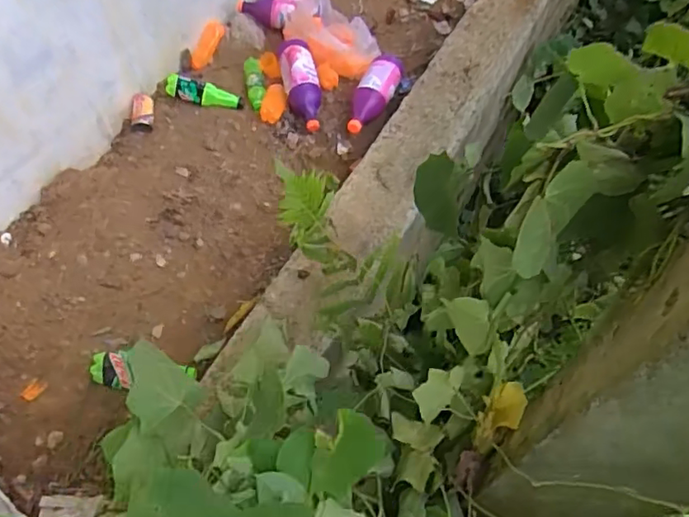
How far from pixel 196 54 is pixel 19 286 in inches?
31.28

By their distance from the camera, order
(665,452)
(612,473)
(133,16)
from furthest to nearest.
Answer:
(133,16)
(612,473)
(665,452)

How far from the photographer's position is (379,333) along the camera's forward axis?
0.889 meters

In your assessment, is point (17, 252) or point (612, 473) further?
point (17, 252)

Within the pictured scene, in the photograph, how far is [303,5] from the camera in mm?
1475

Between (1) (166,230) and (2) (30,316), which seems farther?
(1) (166,230)

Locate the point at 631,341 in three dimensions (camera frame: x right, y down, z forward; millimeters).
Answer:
(178, 52, 368)

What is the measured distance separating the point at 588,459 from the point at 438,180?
382 mm

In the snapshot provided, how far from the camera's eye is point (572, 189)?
16.25 inches

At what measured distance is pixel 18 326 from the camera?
111.7 centimetres

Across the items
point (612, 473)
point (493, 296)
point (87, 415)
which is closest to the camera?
point (612, 473)

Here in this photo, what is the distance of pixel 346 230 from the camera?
116.4 centimetres

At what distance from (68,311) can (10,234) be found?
25.5cm

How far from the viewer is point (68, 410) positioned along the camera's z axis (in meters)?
1.045

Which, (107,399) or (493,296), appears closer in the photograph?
(493,296)

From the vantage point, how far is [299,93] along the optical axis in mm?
1429

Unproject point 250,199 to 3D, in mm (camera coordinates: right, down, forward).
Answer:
(-219, -137, 1322)

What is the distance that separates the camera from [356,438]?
52.5 cm

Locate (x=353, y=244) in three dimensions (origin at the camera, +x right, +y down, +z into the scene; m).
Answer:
(0.017, -0.027, 1.154)

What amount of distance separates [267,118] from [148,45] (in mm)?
357

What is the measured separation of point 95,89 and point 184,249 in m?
0.458

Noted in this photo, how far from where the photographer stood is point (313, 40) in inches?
58.94

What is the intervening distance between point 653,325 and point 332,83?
4.043 ft
